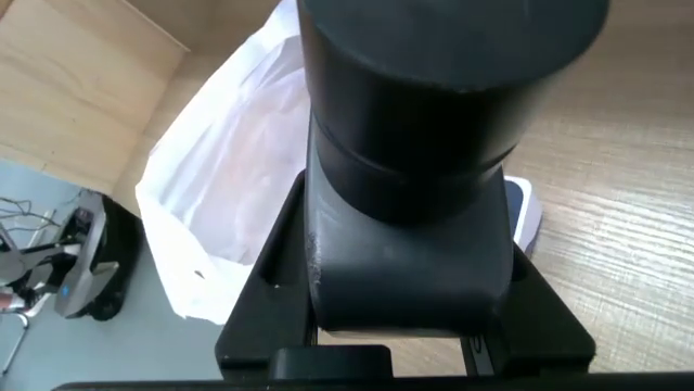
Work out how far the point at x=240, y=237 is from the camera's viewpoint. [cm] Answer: Around 44.6 centimeters.
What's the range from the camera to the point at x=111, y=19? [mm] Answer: Its depth is about 613 millimeters.
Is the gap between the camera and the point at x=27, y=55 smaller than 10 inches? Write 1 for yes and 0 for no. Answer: 0
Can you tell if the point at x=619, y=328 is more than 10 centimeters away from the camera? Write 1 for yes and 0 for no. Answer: 1
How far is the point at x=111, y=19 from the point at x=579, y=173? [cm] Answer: About 73.5 centimeters.
